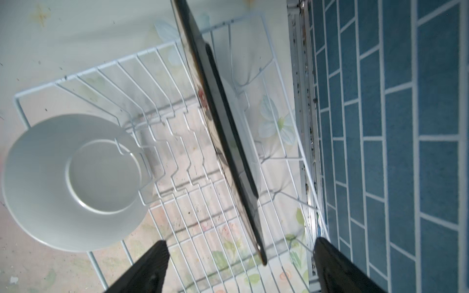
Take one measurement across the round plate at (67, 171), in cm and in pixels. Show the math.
Real span ≈ 16.3 cm
Opposite edges: (70, 114), (78, 251)
Apparent span = sqrt((78 - 70)^2 + (251 - 114)^2) = 137 px
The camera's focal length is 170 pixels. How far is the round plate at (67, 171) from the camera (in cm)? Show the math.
Depth = focal length * real span / apparent span = 170 * 16.3 / 137 = 20.2 cm
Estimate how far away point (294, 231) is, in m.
0.38
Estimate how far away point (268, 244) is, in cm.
37.5
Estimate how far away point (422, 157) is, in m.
0.20
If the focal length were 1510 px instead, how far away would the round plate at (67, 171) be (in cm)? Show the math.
Depth = focal length * real span / apparent span = 1510 * 16.3 / 137 = 179.7 cm
